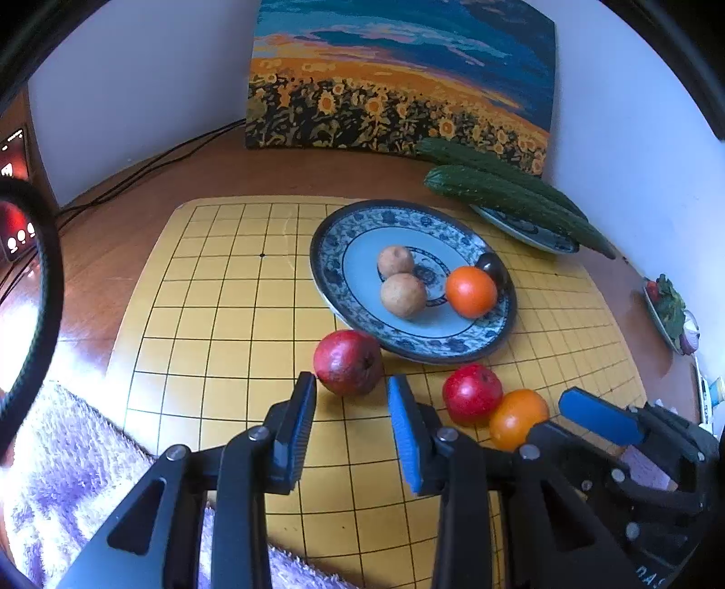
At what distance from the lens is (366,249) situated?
194mm

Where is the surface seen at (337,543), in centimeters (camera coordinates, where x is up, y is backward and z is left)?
(-10.2, -8.8, 0.6)

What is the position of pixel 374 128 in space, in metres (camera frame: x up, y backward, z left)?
(0.238, -0.310, -0.032)

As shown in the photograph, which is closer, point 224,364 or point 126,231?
point 224,364

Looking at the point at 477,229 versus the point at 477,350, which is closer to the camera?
the point at 477,350

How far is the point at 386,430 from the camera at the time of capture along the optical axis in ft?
0.41

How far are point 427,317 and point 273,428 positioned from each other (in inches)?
4.53

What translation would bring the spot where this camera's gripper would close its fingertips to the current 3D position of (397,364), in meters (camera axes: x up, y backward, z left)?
(0.005, -0.018, -0.026)

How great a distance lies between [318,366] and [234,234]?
13.3 centimetres

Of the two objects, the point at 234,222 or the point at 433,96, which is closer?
the point at 234,222

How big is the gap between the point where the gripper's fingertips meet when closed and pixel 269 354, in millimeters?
45

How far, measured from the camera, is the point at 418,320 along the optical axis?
162mm

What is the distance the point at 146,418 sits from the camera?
105 mm

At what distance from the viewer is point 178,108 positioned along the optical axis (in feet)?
0.85

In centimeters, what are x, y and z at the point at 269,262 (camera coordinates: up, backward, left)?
(3.1, -17.9, 5.4)

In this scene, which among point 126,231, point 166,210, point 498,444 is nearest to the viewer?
point 498,444

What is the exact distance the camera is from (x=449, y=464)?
0.07 meters

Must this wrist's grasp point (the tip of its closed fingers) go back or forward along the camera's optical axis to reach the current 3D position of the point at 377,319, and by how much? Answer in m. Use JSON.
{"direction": "forward", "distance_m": 0.026}

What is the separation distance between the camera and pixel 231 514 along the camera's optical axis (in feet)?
0.15

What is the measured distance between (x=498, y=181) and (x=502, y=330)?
144 millimetres

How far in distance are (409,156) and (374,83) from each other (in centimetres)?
11.7

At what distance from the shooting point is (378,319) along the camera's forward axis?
0.518 ft

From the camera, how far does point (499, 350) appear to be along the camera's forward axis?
16.3 centimetres

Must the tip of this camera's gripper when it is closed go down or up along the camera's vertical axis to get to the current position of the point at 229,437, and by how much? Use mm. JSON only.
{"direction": "down", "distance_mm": 25}

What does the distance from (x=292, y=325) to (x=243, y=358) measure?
0.110 feet

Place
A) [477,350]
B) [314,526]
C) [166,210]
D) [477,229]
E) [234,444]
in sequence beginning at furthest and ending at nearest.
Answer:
[477,229]
[166,210]
[477,350]
[314,526]
[234,444]

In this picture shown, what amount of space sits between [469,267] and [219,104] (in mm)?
406
